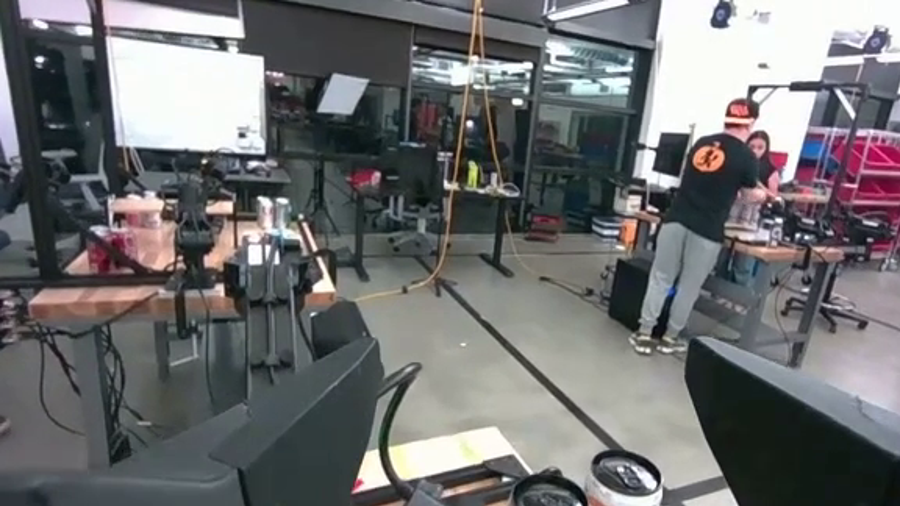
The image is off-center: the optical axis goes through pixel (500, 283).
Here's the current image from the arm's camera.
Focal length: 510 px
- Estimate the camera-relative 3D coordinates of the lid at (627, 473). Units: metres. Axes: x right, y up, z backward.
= 0.099, -0.150, -0.387
